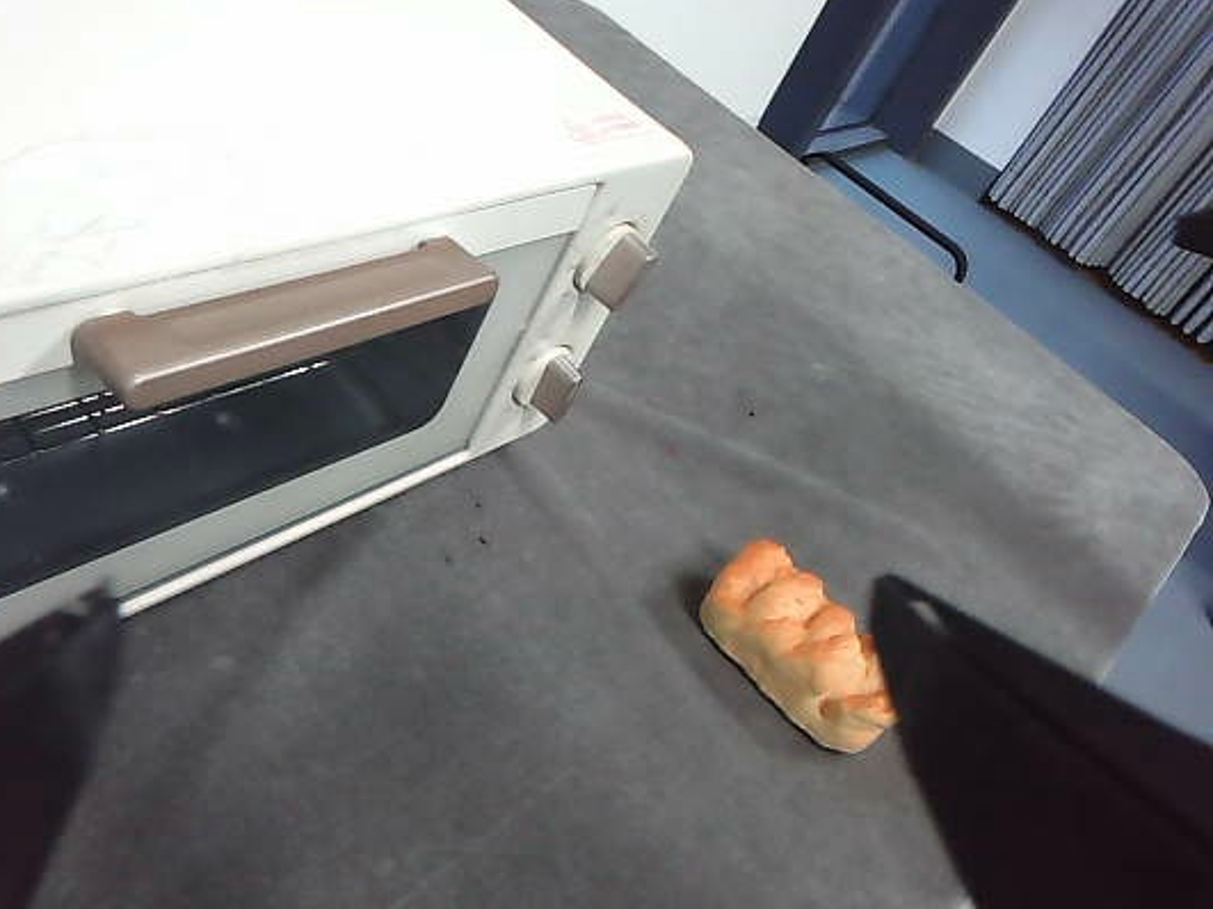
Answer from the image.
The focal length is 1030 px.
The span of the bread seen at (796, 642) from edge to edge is 58 mm.
